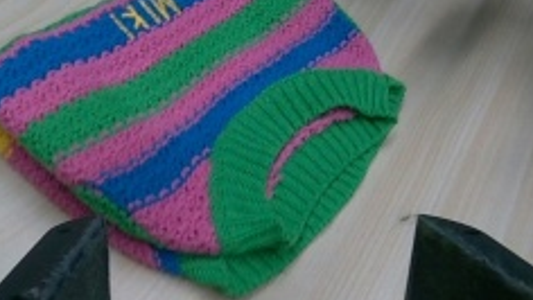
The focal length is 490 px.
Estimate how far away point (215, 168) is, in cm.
17.8
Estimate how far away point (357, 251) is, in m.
0.190
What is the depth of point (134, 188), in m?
0.161
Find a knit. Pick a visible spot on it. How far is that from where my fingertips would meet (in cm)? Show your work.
Where the fingertips would meet: at (258, 249), depth ~ 11.4 cm
Knit: at (190, 116), depth ~ 19.1 cm
Forward = object depth - fingertip depth = 19.1 - 11.4 = 7.7 cm
Right of the fingertips ~ -2.0 cm
Down from the fingertips ~ -4.7 cm
Distance = sqrt(forward**2 + right**2 + down**2) = sqrt(7.7**2 + (-2.0)**2 + (-4.7)**2) = 9.2 cm
